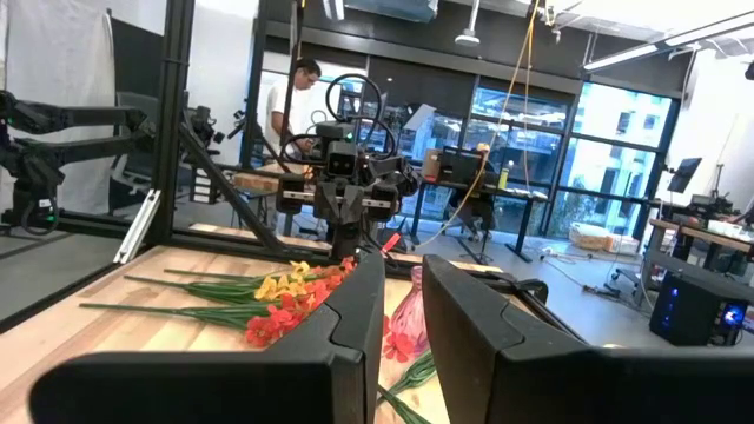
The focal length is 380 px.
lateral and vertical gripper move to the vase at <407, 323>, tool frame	right by 3.0 cm / down by 25.5 cm
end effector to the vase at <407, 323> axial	31.2 cm
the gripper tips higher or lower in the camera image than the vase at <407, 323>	higher
